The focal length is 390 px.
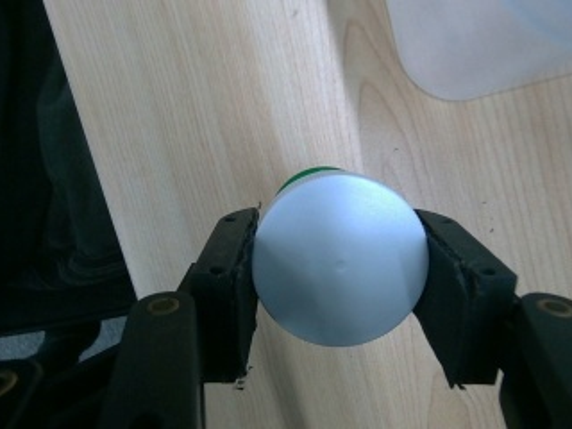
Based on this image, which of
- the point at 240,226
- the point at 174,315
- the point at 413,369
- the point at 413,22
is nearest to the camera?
the point at 174,315

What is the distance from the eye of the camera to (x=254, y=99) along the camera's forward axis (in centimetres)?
18.2

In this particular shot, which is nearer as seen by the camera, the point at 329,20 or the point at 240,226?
the point at 240,226

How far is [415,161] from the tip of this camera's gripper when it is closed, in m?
0.092

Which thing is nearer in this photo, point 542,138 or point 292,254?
point 292,254

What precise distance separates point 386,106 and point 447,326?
12.8 cm

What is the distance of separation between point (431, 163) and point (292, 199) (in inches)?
4.76

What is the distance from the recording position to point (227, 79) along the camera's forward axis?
0.182 m

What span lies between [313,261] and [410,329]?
127 mm

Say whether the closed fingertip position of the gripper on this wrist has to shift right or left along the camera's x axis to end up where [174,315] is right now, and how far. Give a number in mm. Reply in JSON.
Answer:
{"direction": "left", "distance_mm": 32}

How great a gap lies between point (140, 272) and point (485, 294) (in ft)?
0.534

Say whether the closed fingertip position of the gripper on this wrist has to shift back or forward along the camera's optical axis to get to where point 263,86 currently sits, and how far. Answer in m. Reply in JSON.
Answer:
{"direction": "forward", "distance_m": 0.070}

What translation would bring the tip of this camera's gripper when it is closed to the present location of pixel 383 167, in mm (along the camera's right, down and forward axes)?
(34, -29, 71)

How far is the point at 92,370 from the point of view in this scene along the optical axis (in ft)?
0.213

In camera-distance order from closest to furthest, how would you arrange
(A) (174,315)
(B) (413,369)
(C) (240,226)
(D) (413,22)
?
(A) (174,315) → (C) (240,226) → (D) (413,22) → (B) (413,369)

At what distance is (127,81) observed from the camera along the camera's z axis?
18.3 centimetres

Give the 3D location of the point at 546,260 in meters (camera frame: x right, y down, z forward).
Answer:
(0.128, 0.022, 0.185)

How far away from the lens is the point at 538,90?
17.8 cm

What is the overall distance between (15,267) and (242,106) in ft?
0.709

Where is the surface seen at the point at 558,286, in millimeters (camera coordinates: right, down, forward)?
(135, 36, 186)

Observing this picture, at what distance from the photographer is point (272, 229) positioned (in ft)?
0.280

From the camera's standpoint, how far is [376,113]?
7.14 inches

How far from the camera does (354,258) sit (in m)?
0.084

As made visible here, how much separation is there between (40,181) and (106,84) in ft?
0.392

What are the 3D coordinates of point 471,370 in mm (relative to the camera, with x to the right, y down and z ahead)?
(36, 30, 73)

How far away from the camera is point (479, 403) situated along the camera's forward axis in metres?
0.192

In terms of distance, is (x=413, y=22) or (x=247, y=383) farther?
(x=247, y=383)
